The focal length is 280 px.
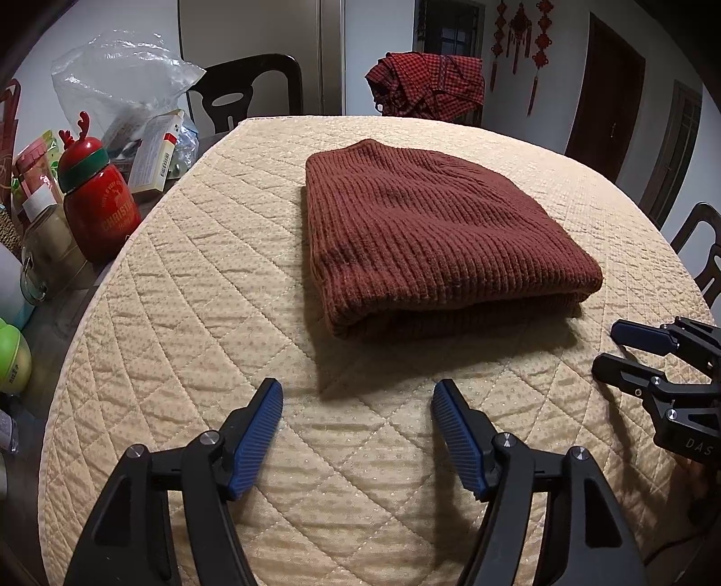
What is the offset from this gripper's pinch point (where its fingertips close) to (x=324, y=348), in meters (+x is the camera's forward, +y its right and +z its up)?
(0.006, -0.015, 0.015)

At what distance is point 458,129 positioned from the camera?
443 mm

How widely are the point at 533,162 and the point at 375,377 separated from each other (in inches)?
18.90

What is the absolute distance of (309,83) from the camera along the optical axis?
2.457 feet

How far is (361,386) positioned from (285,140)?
1.264 feet

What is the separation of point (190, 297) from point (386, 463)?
0.15 metres

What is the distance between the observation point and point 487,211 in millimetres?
155

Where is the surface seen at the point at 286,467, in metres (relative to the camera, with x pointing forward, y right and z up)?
(0.099, -0.029, -0.066)

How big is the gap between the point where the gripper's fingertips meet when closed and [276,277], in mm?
82

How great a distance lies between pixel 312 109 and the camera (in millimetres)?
828

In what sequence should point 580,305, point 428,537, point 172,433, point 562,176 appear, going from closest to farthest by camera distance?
point 428,537 → point 172,433 → point 580,305 → point 562,176

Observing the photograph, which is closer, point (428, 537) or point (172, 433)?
point (428, 537)

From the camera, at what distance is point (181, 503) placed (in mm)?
81

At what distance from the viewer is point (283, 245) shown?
188 mm

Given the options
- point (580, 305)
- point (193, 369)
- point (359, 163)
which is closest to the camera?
point (193, 369)

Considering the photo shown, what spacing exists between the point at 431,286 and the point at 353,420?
66 millimetres

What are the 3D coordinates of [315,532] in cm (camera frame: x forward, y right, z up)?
(8.2, -1.6, -8.7)

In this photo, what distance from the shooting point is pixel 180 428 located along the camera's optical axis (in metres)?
0.10

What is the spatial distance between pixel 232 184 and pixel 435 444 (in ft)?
0.98

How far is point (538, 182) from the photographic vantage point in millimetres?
300

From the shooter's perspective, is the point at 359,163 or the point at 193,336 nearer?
the point at 193,336

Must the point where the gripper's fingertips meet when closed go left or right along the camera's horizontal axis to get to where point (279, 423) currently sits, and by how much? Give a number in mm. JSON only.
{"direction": "left", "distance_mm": 33}

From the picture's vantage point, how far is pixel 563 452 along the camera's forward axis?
96 mm

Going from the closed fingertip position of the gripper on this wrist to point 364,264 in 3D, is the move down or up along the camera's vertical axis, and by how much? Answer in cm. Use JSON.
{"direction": "up", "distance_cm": 5.4}

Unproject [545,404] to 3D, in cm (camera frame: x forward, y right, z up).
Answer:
(11.4, 9.9, -5.0)

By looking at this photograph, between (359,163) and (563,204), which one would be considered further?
(563,204)

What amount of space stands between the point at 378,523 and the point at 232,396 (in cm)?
8.7
